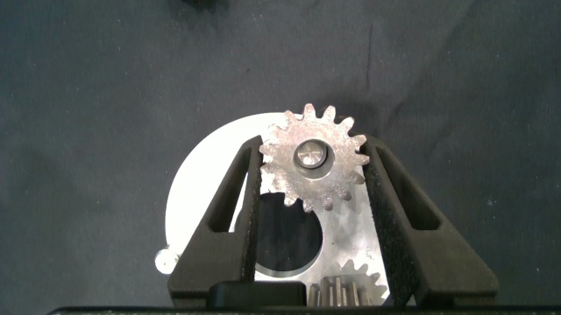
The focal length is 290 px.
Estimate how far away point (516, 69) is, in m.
0.137
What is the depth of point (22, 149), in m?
0.190
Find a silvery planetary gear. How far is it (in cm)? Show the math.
Position in the image: (312, 157)
Edges: (308, 104), (318, 200)
Size in pixels = sqrt((318 - 308)**2 + (200 - 104)**2) = 97 px
Actual size ~ 3.7 cm
Depth = focal length * actual size / size in pixels = 290 * 3.7 / 97 = 11.1 cm
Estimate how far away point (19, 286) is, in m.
0.204
